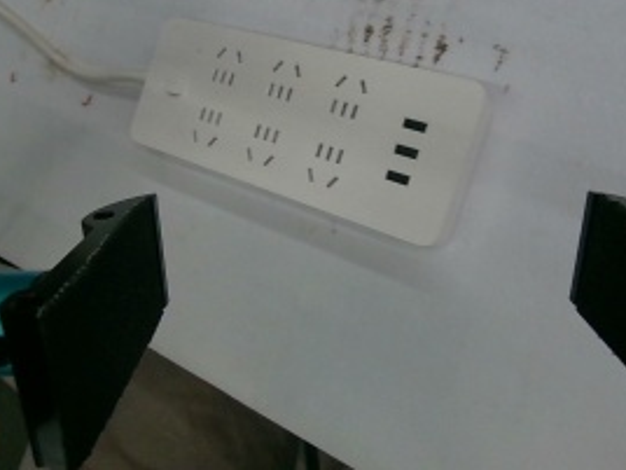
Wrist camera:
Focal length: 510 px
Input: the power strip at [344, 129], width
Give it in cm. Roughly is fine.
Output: 8 centimeters
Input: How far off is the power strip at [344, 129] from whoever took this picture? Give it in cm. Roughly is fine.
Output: 27 centimeters
